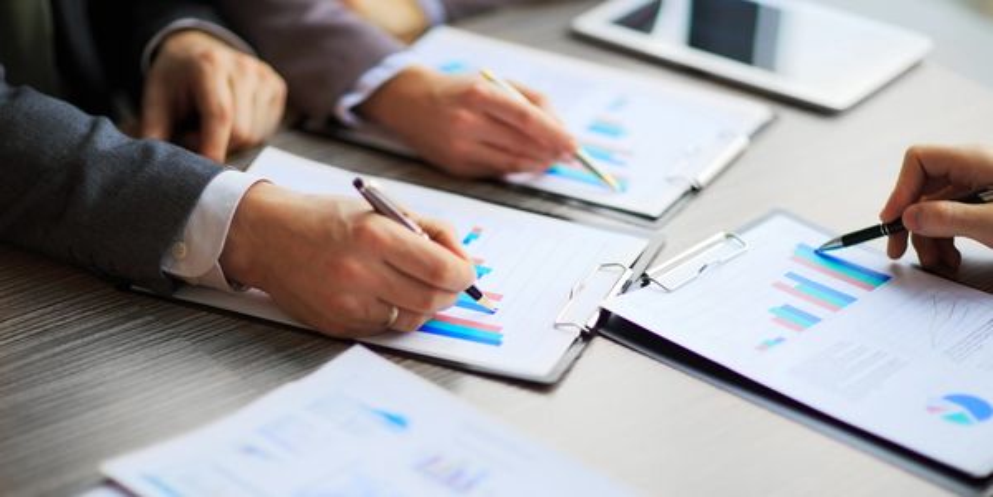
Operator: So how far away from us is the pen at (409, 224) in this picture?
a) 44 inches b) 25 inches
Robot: a) 44 inches
